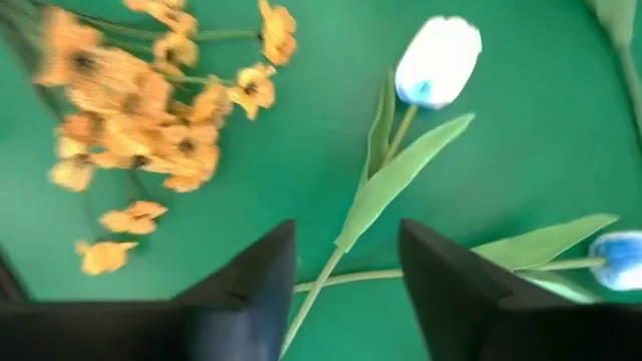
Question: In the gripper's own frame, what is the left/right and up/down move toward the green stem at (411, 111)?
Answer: right 4.4 cm and up 2.4 cm

